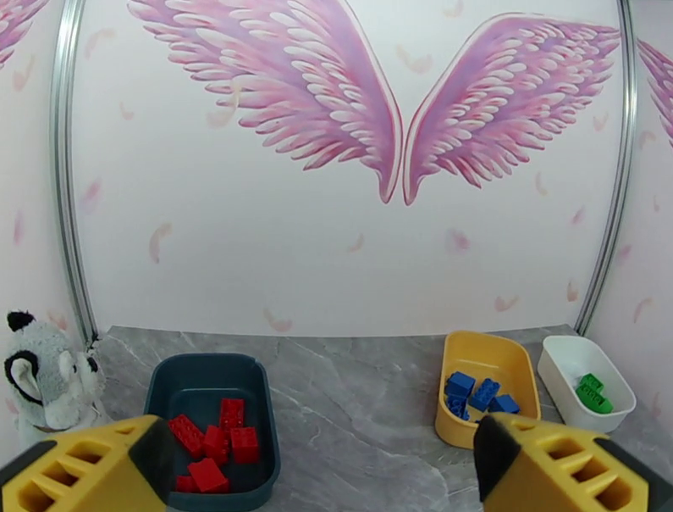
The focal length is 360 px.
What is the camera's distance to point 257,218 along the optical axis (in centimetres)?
58.3

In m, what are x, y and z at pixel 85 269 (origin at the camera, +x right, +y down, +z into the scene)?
(-0.488, 0.024, 0.563)

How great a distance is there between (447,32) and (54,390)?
737mm

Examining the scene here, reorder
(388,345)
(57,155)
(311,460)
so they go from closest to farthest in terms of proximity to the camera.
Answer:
(311,460) < (57,155) < (388,345)

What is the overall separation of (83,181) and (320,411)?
567mm

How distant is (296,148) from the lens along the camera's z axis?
0.55 meters

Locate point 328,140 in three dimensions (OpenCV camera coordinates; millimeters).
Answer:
(-12, -186, 553)

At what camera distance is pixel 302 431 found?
0.45m

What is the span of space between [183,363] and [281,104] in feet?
1.39

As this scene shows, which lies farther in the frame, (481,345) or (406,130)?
(481,345)

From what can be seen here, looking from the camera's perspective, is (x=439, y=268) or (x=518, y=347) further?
(x=439, y=268)

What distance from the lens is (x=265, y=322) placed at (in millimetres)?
653

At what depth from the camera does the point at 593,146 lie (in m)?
0.61

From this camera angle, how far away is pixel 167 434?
0.09m

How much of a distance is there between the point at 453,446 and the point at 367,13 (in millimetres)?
679

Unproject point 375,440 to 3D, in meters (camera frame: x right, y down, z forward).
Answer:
(0.056, 0.256, 0.447)

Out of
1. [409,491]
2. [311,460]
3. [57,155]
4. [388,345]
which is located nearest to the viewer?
[409,491]

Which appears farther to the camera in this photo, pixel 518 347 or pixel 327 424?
pixel 518 347

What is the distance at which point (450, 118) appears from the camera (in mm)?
563

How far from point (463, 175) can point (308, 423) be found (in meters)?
0.49

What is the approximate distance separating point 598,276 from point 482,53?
0.61 meters

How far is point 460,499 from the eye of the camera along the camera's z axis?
346 millimetres

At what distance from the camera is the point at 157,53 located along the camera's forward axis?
45.4 cm
